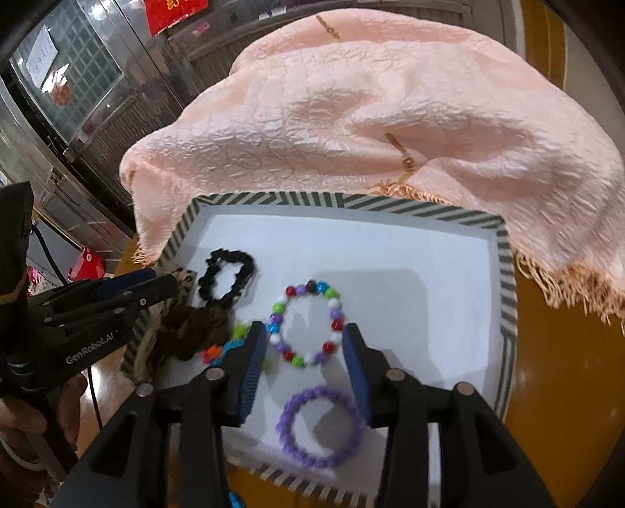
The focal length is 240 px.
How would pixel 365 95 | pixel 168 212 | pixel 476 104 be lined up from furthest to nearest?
pixel 168 212
pixel 365 95
pixel 476 104

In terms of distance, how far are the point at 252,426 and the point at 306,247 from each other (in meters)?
0.168

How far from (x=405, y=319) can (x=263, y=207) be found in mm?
176

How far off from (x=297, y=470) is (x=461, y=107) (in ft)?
1.012

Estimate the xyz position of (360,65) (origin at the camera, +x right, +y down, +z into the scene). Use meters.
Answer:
(0.071, -0.246, 0.209)

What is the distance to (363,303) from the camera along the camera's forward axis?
0.607ft

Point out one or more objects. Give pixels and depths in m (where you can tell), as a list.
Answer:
- brown scrunchie [195, 330]: 0.194 m
- multicoloured bead bracelet [309, 322]
- shallow tray [504, 281]: 0.134 m
- purple bead bracelet [320, 426]
- rumpled peach cloth [352, 110]: 0.207 m
- black scrunchie [227, 279]

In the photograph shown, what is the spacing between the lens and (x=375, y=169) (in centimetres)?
22.6

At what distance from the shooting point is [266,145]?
215 mm

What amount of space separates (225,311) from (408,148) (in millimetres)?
238

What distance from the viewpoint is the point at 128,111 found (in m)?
0.484

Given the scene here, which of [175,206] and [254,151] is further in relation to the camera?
[175,206]

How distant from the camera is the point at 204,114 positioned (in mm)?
221

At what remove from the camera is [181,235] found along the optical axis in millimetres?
254

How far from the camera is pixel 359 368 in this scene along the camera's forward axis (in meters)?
0.085

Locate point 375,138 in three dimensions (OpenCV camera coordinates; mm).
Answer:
(75, -132, 214)

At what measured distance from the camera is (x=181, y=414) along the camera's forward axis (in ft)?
0.199

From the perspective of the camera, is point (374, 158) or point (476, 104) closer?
point (476, 104)
